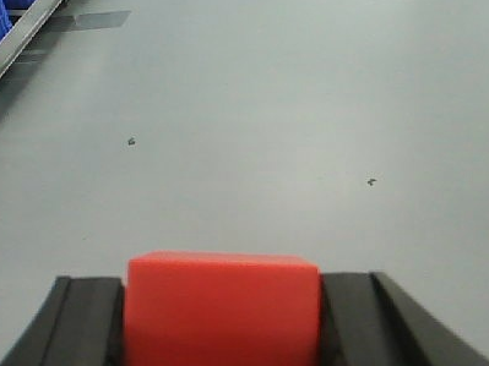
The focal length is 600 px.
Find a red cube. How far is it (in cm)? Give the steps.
Location: (221, 355)
Opposite edges: (123, 355), (317, 361)
Size in pixels = √((317 − 123)² + (361 − 355)²) = 194 px
Actual size ≈ 3.5 cm
Distance from the camera = focal length × actual size / size in pixels = 600 × 3.5 / 194 = 10.8 cm
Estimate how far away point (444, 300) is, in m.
1.204
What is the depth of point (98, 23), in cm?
253.1
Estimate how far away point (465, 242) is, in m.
1.291
